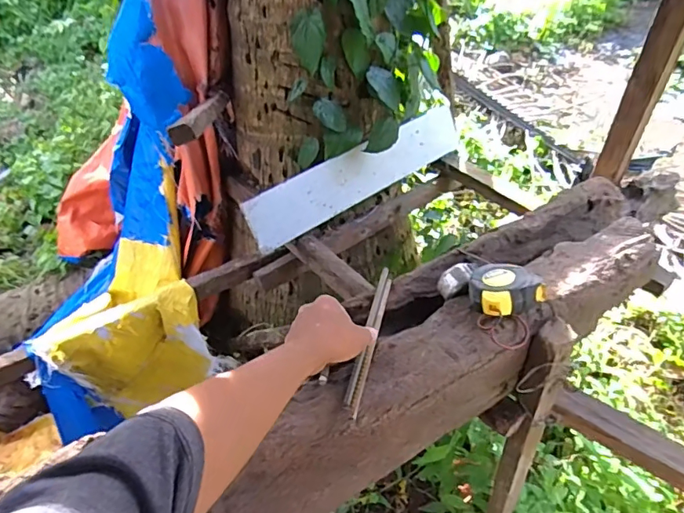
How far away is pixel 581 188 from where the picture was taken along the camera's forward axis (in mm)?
855

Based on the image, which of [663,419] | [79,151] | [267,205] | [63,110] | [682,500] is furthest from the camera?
[63,110]

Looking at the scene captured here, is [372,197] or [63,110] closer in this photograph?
[372,197]

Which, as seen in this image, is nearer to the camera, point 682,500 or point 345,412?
point 345,412

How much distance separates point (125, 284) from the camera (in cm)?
135.7

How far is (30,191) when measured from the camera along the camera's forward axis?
1.922 metres

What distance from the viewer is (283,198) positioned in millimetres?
1007

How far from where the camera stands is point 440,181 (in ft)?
4.020

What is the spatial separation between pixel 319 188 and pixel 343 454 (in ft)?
1.997

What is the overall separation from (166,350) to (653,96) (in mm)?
1062

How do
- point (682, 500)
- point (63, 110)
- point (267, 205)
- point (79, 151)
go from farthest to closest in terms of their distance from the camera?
point (63, 110)
point (79, 151)
point (682, 500)
point (267, 205)

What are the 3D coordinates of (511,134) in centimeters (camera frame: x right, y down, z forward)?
(79.0, -56.7, 227.0)

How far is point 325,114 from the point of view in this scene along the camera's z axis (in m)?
1.003

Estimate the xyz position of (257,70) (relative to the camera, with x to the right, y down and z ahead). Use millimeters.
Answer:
(-180, -398, 1042)

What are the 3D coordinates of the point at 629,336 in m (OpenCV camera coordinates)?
(0.885, 0.245, 1.501)

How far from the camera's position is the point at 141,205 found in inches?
50.28

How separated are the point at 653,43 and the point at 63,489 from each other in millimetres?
956

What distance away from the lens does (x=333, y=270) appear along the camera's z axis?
0.973m

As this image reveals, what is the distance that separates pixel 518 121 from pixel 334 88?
1.507 m

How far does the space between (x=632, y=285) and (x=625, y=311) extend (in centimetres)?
102.2

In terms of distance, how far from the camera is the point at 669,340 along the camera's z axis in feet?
4.928

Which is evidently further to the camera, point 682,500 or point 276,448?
point 682,500

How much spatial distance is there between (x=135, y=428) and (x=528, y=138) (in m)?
2.265
